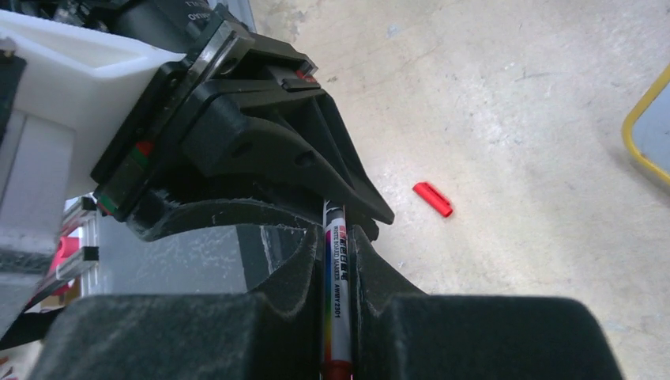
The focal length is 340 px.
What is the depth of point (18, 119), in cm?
6.7
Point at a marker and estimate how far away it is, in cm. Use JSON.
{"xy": [336, 359], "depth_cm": 8.0}
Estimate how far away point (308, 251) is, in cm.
11.0
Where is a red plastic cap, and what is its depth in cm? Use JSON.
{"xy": [424, 189], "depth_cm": 32.4}
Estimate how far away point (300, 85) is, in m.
0.15
